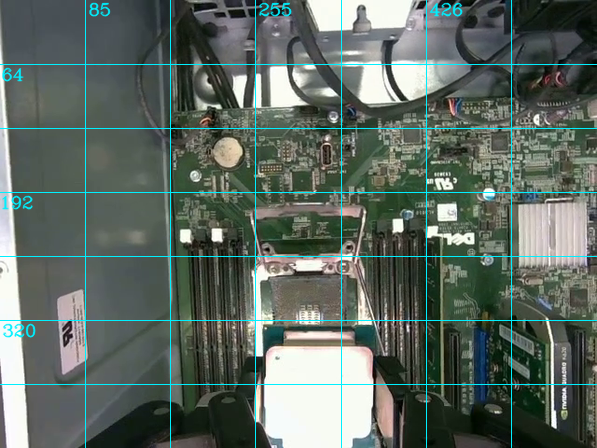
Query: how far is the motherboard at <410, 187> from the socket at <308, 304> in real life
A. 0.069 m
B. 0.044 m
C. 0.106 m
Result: C. 0.106 m
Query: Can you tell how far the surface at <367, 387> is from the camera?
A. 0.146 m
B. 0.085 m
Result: A. 0.146 m
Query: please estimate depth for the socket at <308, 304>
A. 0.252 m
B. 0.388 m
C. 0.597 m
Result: A. 0.252 m
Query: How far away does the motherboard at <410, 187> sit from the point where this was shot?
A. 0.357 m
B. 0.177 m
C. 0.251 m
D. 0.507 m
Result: C. 0.251 m
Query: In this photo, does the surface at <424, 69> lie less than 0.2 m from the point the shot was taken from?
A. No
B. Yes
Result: A. No
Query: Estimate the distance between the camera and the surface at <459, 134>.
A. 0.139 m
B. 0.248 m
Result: B. 0.248 m
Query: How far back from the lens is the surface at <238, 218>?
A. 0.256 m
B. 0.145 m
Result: A. 0.256 m
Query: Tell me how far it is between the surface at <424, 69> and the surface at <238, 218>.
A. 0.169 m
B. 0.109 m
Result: A. 0.169 m
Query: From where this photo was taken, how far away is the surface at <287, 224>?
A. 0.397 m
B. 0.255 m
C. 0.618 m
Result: B. 0.255 m
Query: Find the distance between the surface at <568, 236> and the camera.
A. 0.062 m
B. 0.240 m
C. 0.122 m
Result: B. 0.240 m
